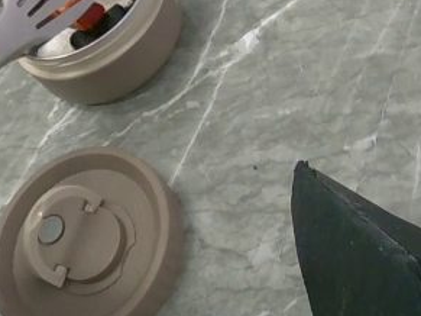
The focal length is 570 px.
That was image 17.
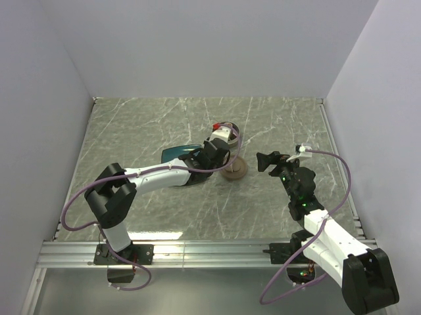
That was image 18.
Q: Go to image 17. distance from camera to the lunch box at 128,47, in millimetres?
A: approximately 337 mm
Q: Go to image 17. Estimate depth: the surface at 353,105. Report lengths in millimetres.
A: approximately 318 mm
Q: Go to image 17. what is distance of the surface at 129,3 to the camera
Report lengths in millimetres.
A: approximately 358 mm
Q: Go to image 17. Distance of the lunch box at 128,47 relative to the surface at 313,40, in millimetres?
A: approximately 112 mm
